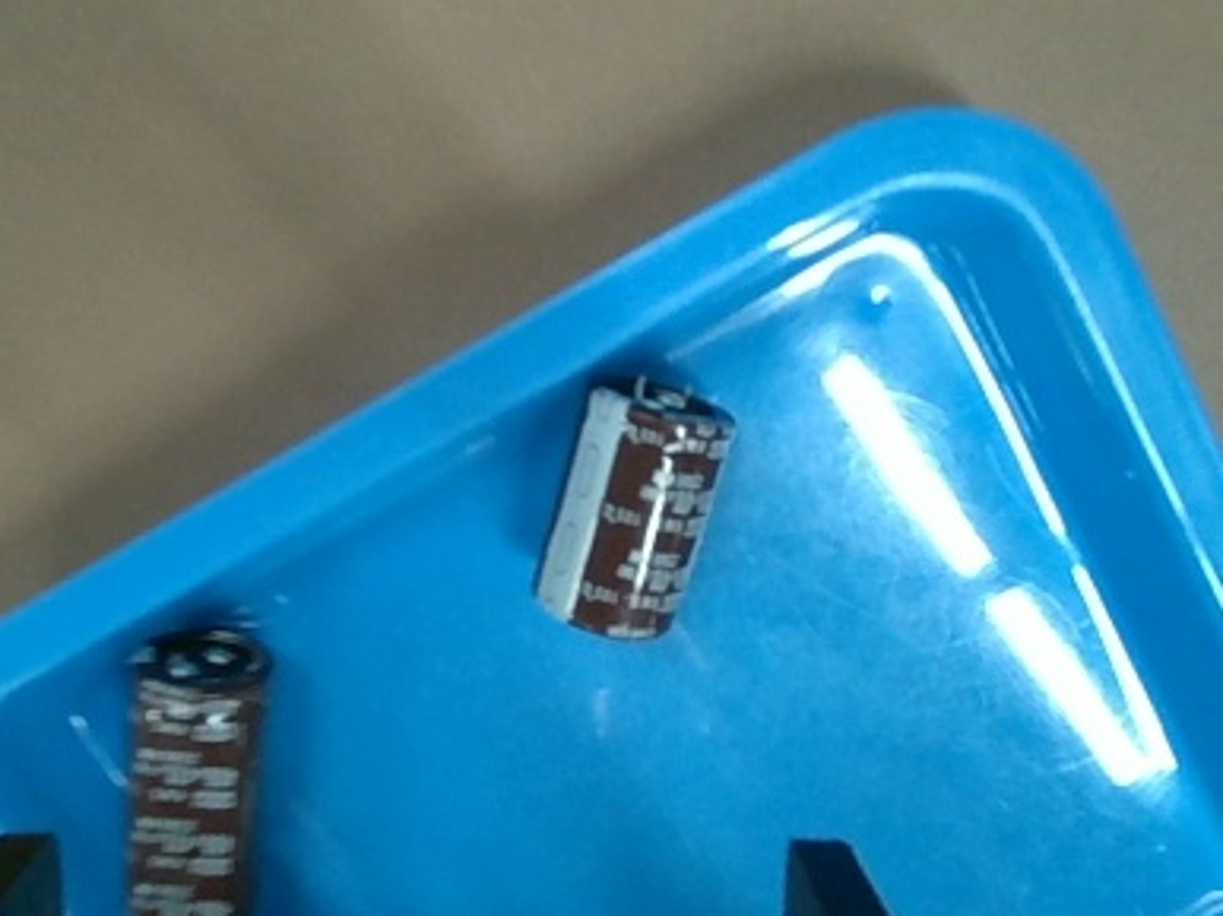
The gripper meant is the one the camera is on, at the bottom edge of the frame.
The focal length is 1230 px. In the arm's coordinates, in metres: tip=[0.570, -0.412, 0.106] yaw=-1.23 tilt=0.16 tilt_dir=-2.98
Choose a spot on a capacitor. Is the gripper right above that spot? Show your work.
Capacitor: pixel (657, 442)
Spot straight below the gripper: (467, 605)
Error right in the image ≈ 0.038 m
Error up in the image ≈ 0.044 m
Image right, in the arm's axes = (cos(yaw), sin(yaw)) = (cos(-1.23), sin(-1.23)) = (0.334, -0.942)
Image up, in the arm's axes = (-sin(yaw), cos(yaw)) = (0.942, 0.334)
Move = error right * image right + error up * image up = 0.038 * (0.334, -0.942) + 0.044 * (0.942, 0.334) = (0.054, -0.021) m
New position = tip + move = (0.570, -0.412) + (0.054, -0.021) = (0.624, -0.433) m
Distance to move = sqrt(0.054^2 + (-0.021)^2) = 0.058 m
Lined up (within 0.02 m)? 0.058 >= 0.02, so no
